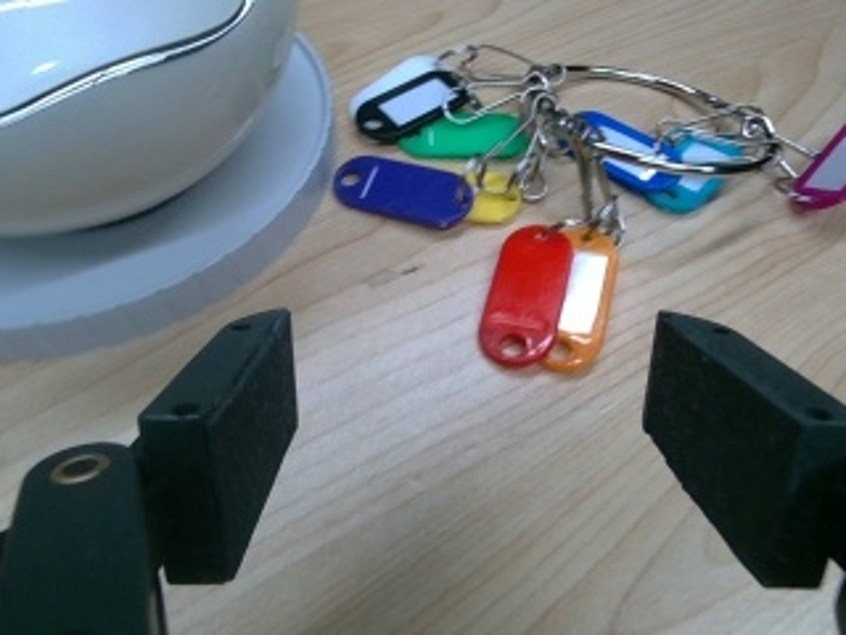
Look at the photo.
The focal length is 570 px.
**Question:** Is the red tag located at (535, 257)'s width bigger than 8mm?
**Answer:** Yep.

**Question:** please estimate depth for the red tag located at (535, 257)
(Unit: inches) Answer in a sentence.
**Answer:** The red tag located at (535, 257) lies at roughly 7in from the camera.

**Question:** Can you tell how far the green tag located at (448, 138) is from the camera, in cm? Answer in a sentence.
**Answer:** The green tag located at (448, 138) sits 20cm from the camera.

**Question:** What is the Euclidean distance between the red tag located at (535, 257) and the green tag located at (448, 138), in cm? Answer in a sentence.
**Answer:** As the crow flies, the red tag located at (535, 257) to the green tag located at (448, 138) is 6cm.

